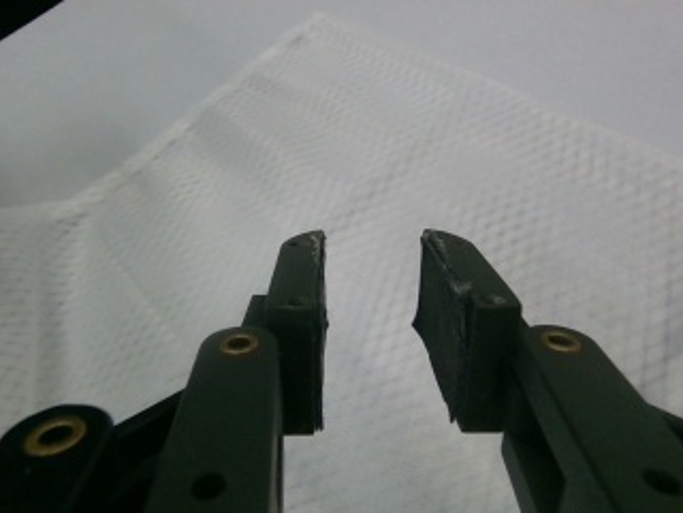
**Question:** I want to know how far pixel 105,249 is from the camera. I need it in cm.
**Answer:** 25.1

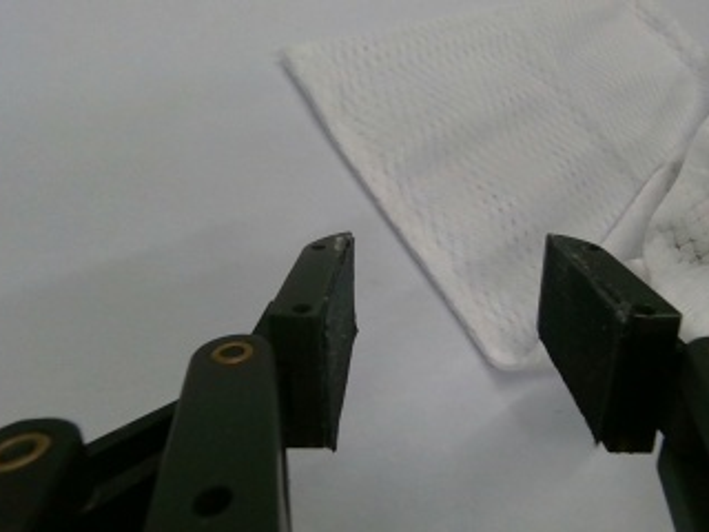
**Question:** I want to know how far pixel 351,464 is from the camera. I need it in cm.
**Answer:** 14.2

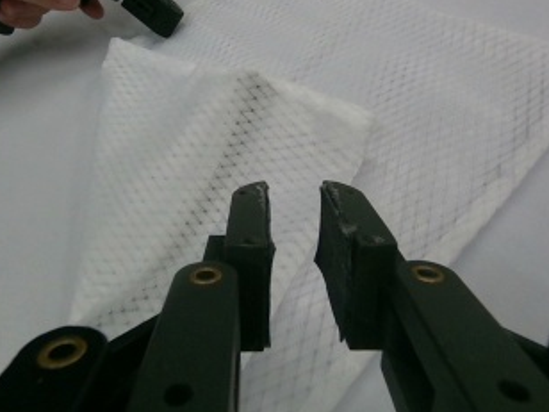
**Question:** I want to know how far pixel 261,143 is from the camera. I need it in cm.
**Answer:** 23.4

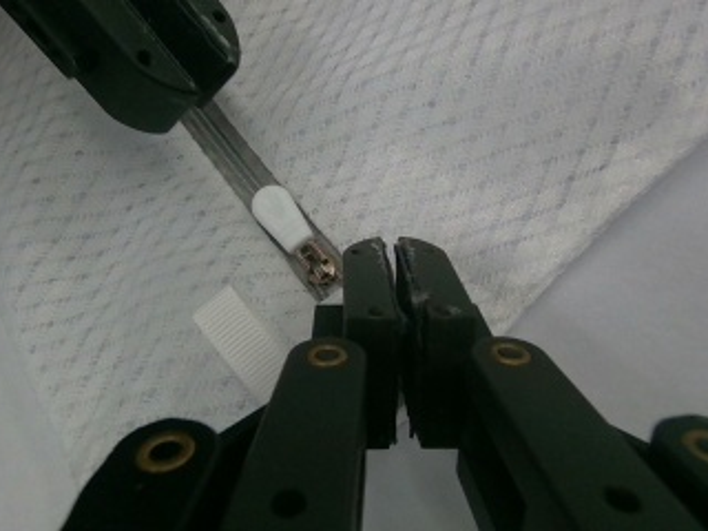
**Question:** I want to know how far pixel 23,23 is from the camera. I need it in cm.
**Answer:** 9.8

